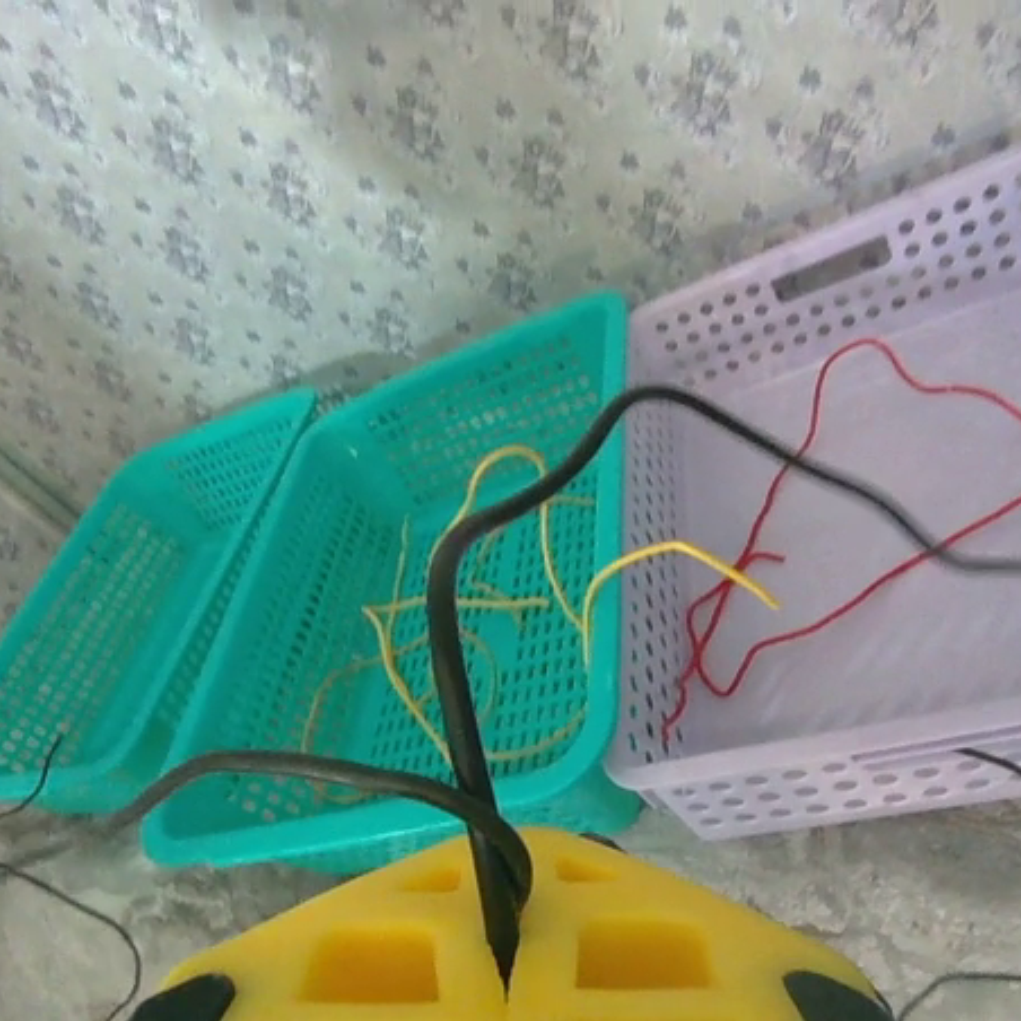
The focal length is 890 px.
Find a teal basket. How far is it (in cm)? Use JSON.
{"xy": [96, 665], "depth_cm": 74.3}
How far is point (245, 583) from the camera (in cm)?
54.9
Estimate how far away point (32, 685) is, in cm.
70.0
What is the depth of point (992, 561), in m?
0.405
